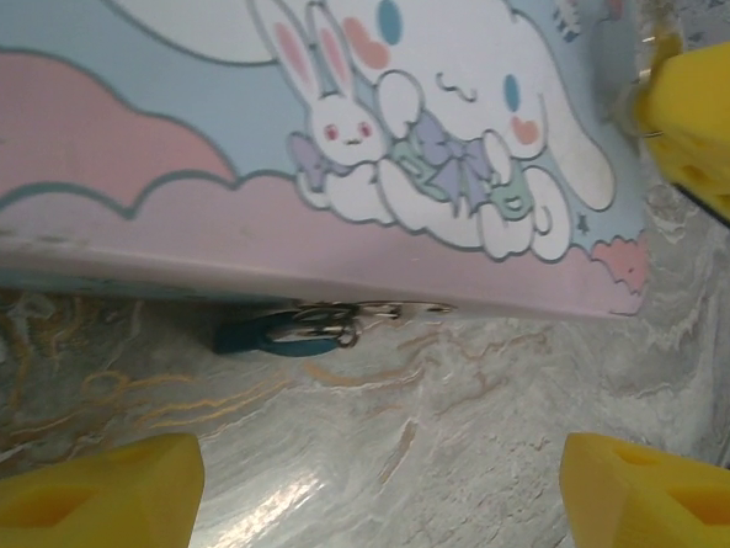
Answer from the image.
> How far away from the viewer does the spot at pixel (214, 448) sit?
12.9 cm
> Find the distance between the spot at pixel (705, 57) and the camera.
10.8 cm
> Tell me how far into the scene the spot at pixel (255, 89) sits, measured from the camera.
6.2 cm
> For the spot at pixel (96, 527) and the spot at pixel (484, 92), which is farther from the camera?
the spot at pixel (484, 92)
